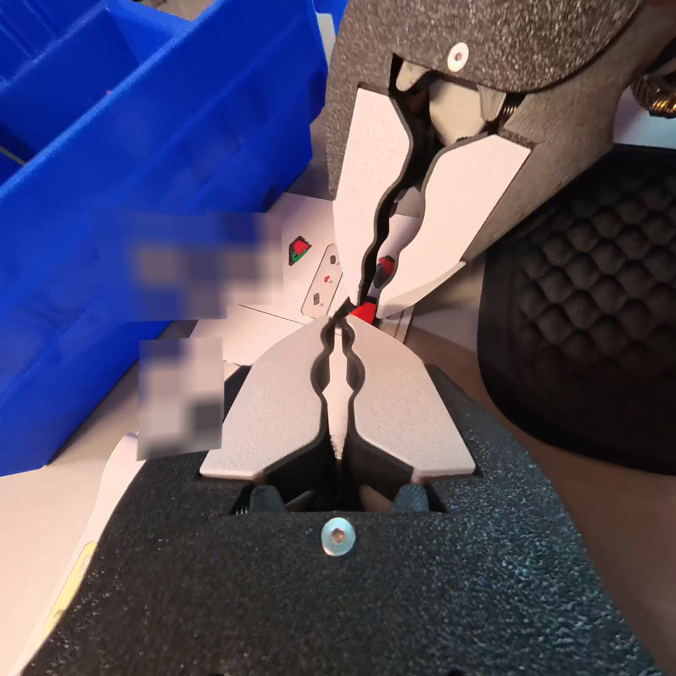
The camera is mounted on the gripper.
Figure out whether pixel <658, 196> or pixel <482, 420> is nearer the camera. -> pixel <482, 420>
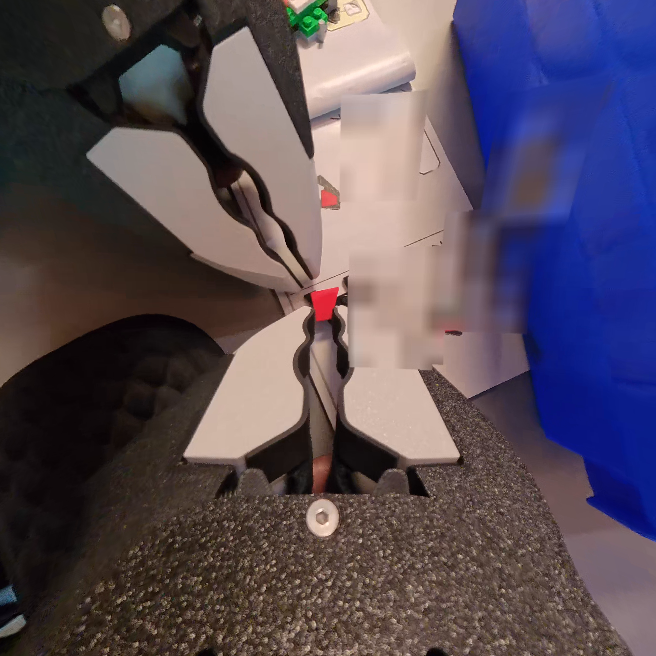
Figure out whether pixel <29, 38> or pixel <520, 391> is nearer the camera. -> pixel <29, 38>
